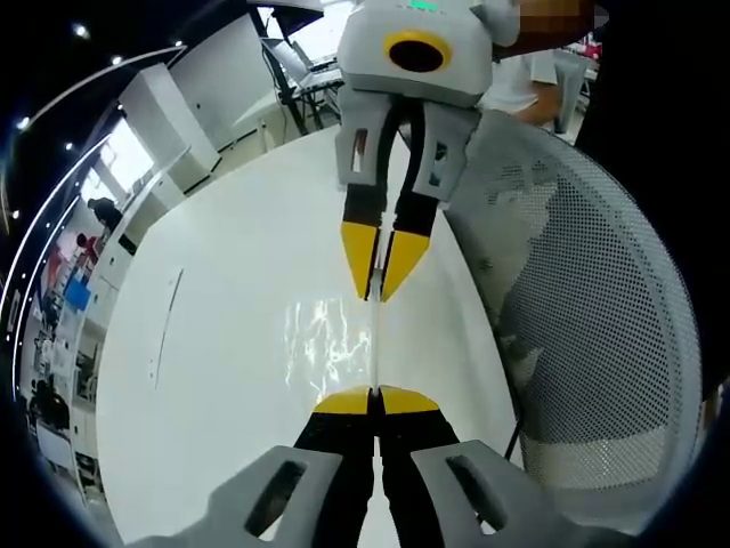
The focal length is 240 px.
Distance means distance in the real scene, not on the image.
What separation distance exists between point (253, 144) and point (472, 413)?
171.75 inches

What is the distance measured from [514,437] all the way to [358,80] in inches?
11.90

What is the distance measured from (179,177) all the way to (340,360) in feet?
14.28

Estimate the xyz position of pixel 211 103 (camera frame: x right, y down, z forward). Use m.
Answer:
(-2.931, -3.150, 2.853)

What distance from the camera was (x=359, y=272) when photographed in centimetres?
16.5

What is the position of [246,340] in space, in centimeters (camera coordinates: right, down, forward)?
(-17.4, 9.3, 29.9)

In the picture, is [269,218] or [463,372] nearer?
[463,372]

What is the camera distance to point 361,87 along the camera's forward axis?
4.16 inches

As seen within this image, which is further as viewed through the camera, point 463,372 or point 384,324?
point 384,324

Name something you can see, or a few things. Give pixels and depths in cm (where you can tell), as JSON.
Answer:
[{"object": "white table", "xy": [218, 343], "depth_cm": 31.1}, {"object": "clear zip bag", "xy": [331, 343]}]

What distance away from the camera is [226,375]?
0.905ft

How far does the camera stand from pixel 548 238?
17.6 centimetres

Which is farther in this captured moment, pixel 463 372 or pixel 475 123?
pixel 463 372

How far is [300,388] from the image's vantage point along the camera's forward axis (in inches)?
9.67

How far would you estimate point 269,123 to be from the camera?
230.8 cm

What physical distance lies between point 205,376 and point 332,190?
39.6cm

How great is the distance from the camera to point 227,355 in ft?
0.96

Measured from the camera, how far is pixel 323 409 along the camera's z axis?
8.4cm
